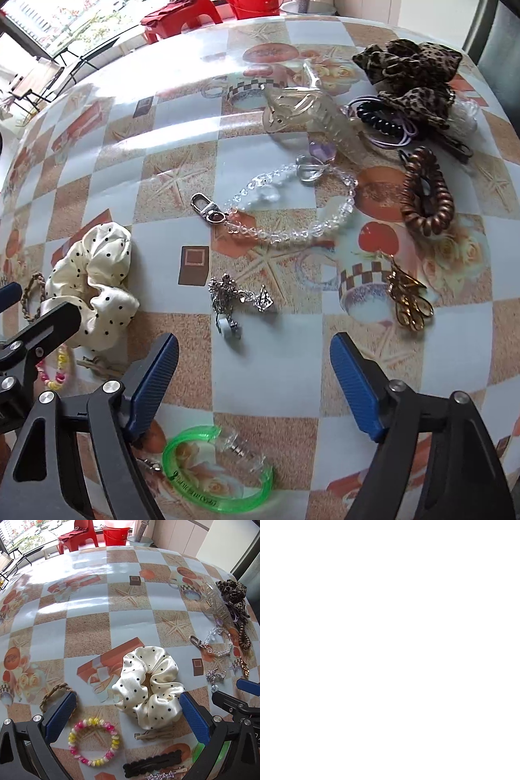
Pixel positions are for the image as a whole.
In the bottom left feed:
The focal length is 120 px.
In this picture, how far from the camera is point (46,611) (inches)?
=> Point (46,611) sits about 6.7in away.
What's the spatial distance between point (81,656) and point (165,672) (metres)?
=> Somewhere around 0.106m.
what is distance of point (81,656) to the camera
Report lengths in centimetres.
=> It's 15.4cm away.
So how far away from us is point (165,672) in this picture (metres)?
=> Somewhere near 0.130m.
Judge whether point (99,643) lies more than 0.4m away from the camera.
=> No.
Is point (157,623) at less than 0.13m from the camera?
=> No.
